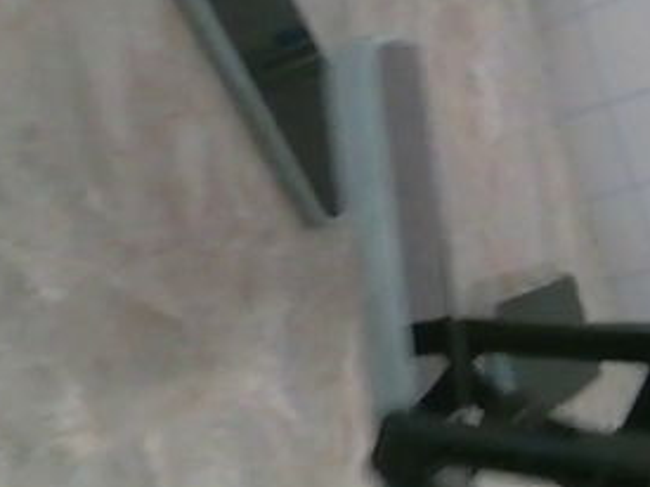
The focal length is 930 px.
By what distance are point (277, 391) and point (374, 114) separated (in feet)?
0.676

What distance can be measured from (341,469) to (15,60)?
0.217 m

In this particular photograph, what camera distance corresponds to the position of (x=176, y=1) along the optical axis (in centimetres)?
40.0

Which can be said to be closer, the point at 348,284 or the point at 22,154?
the point at 22,154

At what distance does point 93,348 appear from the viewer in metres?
0.313

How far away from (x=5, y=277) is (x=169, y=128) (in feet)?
0.354

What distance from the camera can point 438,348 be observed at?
0.886ft

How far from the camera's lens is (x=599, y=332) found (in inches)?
10.65

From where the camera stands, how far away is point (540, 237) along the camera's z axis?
0.655 m

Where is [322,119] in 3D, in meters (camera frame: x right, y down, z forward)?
(-0.002, -0.060, 0.449)

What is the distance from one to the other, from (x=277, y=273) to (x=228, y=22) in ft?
0.373

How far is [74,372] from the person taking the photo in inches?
11.98

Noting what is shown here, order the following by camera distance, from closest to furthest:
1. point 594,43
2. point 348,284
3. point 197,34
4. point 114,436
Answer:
point 114,436
point 197,34
point 348,284
point 594,43

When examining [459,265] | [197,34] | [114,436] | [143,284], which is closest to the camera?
[114,436]

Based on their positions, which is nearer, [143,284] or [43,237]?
[43,237]

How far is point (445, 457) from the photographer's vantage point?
0.670 ft

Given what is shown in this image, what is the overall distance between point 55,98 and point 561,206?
46.5 centimetres

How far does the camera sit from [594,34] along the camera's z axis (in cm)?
82.1

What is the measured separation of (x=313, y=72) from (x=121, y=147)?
0.445ft

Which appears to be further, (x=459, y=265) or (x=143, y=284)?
(x=459, y=265)

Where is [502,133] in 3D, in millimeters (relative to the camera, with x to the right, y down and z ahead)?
(122, -77, 657)

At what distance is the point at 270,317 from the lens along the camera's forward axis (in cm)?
39.5

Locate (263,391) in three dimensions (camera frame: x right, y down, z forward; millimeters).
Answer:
(-25, 59, 378)
